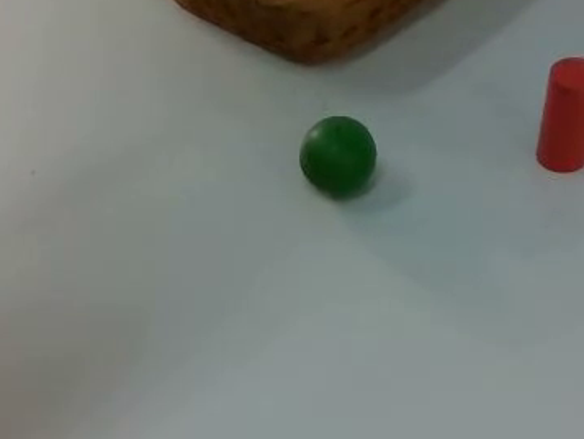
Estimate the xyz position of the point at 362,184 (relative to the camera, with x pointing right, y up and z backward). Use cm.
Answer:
(4.0, 2.0, -57.2)

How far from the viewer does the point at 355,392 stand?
47.8cm

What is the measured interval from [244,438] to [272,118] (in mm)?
243

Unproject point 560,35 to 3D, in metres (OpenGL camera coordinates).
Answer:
(0.180, 0.123, -0.689)

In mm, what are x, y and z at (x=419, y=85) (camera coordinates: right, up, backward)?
(82, 86, -656)

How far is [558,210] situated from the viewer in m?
0.56

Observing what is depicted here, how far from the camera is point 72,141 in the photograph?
0.63 meters

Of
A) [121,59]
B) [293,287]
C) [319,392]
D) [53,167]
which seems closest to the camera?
[319,392]

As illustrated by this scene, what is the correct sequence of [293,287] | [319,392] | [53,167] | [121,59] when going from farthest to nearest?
[121,59], [53,167], [293,287], [319,392]

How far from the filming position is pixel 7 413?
48.0 centimetres

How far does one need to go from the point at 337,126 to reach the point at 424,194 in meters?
0.06

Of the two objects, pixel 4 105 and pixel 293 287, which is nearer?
pixel 293 287

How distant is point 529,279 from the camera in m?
0.53

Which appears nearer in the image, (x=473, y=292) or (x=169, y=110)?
(x=473, y=292)

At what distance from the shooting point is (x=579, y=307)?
0.51 metres

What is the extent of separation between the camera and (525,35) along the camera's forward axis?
0.69 meters

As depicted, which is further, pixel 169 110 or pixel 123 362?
pixel 169 110

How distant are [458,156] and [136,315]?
21.7 centimetres

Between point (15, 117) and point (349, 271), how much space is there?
25.5 centimetres

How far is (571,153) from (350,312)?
0.546ft

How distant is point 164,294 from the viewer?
53.3cm

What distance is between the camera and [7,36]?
720 millimetres

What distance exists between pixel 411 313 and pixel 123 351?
0.490 feet
